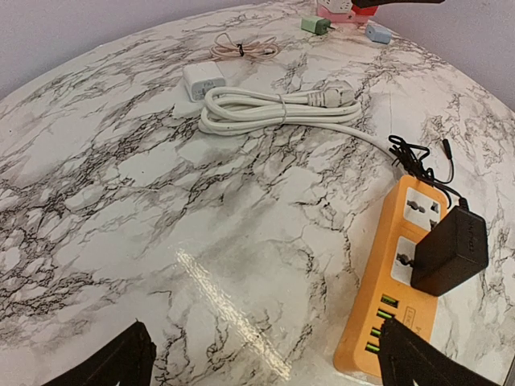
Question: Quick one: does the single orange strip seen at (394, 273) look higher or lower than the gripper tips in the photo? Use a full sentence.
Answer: In the photo, the single orange strip seen at (394, 273) appears higher than the gripper tips.

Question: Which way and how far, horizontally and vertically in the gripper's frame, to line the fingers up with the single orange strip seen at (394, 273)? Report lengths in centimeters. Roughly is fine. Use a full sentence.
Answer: The sideways and vertical offset from the gripper's axis to the single orange strip seen at (394, 273) is 8 centimeters right and 2 centimeters down.

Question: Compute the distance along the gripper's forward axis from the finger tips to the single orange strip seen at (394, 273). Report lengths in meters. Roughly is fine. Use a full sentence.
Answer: The approach depth from the fingertips to the single orange strip seen at (394, 273) is about 0.06 meters.

